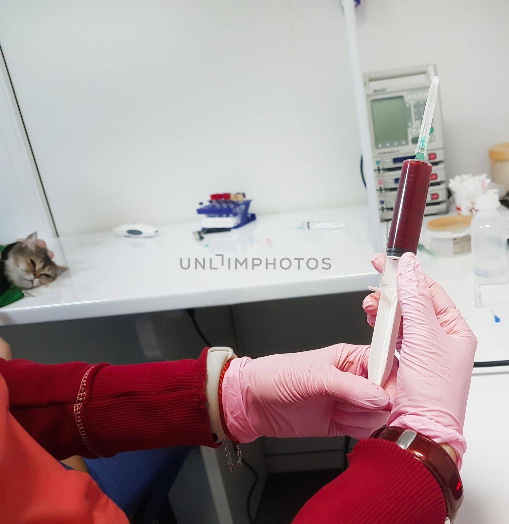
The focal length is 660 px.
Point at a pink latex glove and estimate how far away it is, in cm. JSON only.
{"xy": [429, 357], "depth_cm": 44.2}
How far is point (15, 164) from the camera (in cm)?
96.4
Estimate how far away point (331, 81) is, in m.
0.885
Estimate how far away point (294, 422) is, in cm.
54.1
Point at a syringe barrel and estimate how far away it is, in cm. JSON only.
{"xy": [409, 208], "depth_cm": 47.4}
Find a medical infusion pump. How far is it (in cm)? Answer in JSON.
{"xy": [403, 133], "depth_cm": 81.0}
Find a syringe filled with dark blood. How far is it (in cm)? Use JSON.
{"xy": [399, 246], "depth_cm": 47.9}
